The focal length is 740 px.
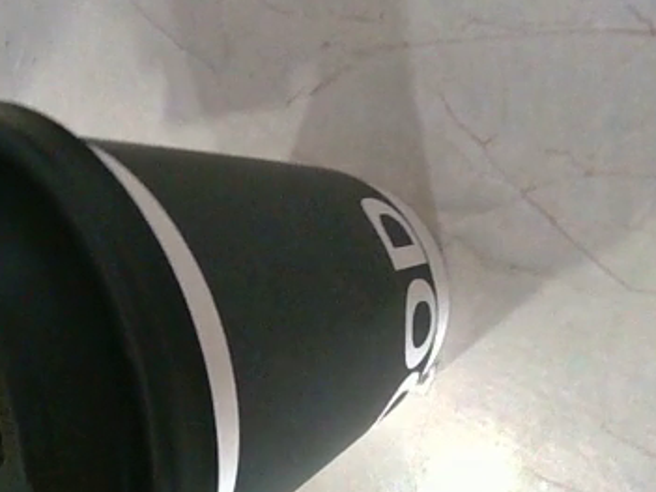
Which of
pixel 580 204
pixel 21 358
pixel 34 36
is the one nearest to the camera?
pixel 21 358

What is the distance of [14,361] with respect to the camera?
80 millimetres

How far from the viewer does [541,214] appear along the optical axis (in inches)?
6.62

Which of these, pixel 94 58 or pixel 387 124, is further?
pixel 94 58

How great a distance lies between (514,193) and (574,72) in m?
0.028

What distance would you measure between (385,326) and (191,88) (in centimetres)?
11.4

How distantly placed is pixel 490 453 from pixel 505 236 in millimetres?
53

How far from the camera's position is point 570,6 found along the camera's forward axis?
16.1 centimetres

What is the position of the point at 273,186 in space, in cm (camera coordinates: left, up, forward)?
(1.0, 1.0, 13.0)

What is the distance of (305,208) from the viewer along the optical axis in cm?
13.1

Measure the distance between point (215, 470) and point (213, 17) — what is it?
0.155 metres

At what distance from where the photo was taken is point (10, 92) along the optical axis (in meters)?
0.270

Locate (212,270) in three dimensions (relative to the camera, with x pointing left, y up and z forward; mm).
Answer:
(16, -3, 97)

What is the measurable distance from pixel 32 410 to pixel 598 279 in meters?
0.124

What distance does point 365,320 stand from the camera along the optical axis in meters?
0.132

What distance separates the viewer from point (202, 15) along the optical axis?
215 mm

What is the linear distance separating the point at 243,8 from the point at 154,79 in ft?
0.130

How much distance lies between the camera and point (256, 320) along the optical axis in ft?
0.335

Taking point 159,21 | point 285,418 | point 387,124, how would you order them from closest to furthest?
1. point 285,418
2. point 387,124
3. point 159,21

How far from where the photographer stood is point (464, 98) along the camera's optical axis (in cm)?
17.5

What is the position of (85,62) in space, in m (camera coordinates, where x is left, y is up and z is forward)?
(0.081, 0.061, 0.245)

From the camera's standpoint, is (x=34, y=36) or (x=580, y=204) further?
(x=34, y=36)

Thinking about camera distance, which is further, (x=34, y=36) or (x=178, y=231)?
(x=34, y=36)
